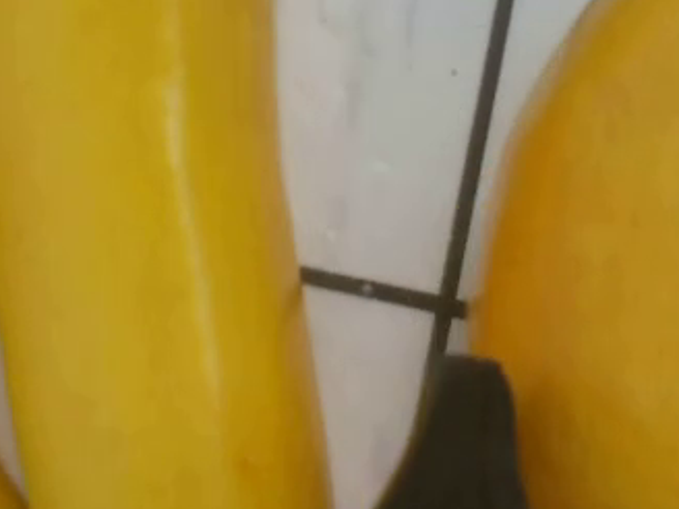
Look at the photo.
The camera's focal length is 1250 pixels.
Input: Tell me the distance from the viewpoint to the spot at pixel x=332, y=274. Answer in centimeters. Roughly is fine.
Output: 18
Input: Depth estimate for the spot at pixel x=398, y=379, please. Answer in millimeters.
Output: 176
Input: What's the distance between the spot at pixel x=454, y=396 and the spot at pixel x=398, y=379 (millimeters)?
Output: 75
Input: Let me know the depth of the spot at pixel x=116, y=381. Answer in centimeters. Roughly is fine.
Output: 14
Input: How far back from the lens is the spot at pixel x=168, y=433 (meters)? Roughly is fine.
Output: 0.14
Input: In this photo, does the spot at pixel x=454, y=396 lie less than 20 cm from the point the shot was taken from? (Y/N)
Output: Y.
